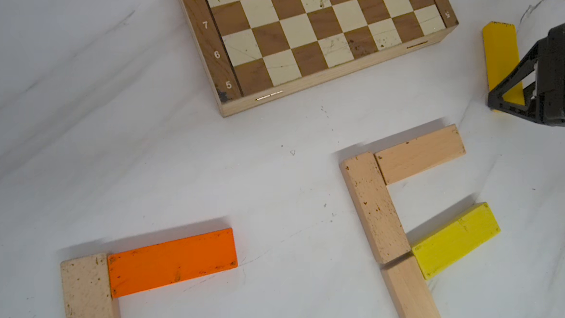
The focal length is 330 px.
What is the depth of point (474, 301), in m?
0.299
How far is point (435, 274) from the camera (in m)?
0.281
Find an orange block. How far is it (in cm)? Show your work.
Location: (155, 266)
Edges: (167, 242), (176, 281)
Span in pixels = √((176 - 167)² + (281 - 242)²) = 40 px
Real span ≈ 2.8 cm
Distance from the camera = focal length × real span / span in pixels = 330 × 2.8 / 40 = 23.1 cm
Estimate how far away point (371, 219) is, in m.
0.278
